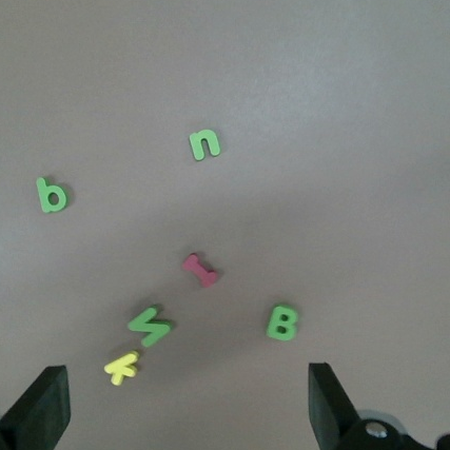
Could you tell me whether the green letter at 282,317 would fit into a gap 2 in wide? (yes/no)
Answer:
yes
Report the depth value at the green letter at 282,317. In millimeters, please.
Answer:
381 mm
